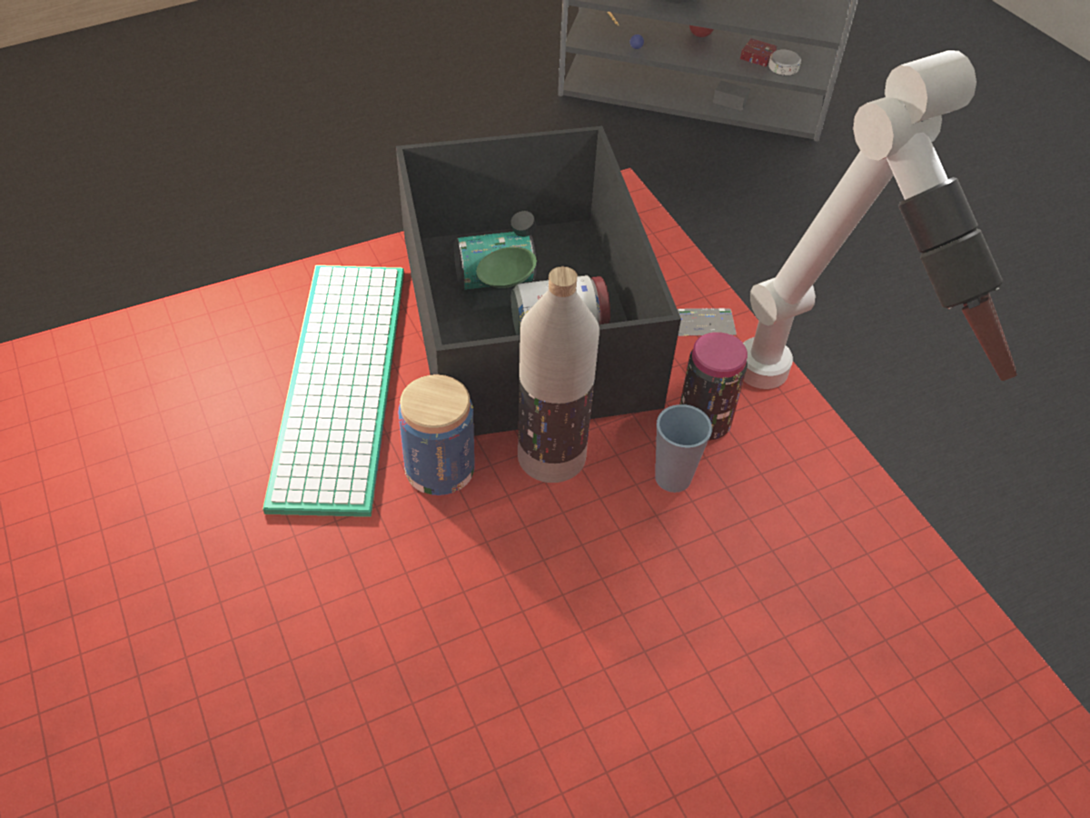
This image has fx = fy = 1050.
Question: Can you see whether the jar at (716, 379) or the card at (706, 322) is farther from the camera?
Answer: the card

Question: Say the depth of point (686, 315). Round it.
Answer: approximately 1.5 m

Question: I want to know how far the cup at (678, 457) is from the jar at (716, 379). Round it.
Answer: approximately 0.1 m

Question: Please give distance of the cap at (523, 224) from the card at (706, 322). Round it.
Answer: approximately 0.3 m

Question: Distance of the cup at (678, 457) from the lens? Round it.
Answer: approximately 1.3 m

